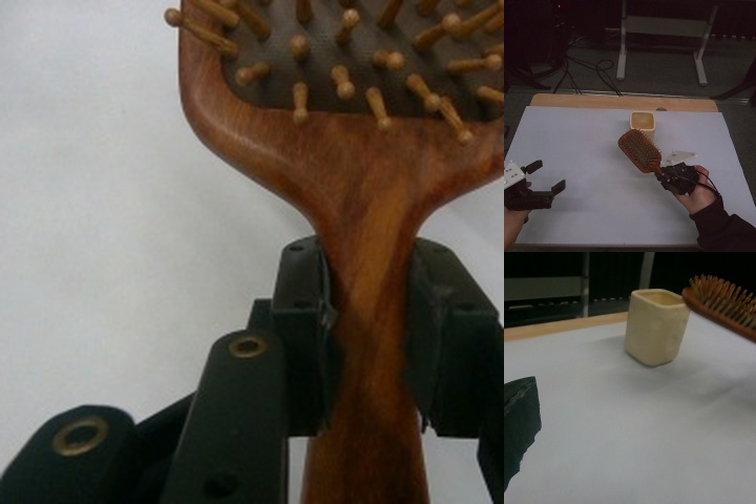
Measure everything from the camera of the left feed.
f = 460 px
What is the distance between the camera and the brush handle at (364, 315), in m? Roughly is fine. 0.08 m.
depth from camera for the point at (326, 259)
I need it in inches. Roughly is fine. 3 in.
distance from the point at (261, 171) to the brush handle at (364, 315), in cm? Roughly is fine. 3 cm.
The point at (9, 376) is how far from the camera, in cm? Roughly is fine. 19 cm.
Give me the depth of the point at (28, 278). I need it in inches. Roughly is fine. 8 in.
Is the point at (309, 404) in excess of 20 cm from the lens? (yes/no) No.
